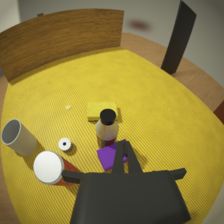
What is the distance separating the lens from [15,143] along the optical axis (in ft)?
0.633

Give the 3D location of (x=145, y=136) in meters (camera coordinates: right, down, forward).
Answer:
(0.110, 0.081, 0.333)

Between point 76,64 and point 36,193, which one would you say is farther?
point 76,64

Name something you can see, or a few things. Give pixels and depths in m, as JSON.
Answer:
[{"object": "bottle", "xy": [106, 128], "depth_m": 0.204}, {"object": "coin", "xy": [67, 106], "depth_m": 0.386}, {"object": "block", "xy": [108, 156], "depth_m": 0.227}, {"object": "can", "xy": [52, 168], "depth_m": 0.147}, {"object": "gear", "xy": [67, 147], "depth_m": 0.271}, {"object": "sponge", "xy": [97, 108], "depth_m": 0.357}]

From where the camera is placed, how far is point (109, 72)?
553 millimetres

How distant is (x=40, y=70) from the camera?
0.559 m

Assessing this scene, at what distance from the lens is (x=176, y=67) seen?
6.461 feet

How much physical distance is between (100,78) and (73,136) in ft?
1.056

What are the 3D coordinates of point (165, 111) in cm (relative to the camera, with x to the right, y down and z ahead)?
(21.9, -0.1, 40.7)

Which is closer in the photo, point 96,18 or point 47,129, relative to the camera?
point 47,129

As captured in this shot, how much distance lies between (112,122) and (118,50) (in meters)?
0.806

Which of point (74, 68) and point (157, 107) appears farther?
point (74, 68)

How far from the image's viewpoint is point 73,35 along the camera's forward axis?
597 mm

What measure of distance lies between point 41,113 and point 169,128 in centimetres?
49.1

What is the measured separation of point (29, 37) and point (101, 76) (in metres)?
0.553

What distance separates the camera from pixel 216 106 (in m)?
1.567

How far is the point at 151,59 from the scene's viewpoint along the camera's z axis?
2.453 metres

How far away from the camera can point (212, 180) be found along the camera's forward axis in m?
0.215
